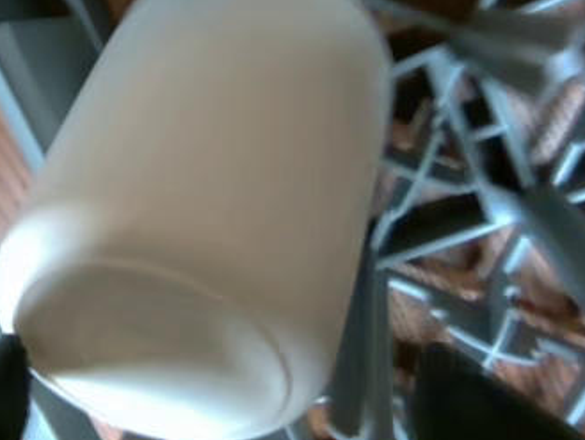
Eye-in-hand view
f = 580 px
The displacement from the fingertips to the white cup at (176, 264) in the end-effector frame is 1 cm to the left, 2 cm up and 0 cm forward.
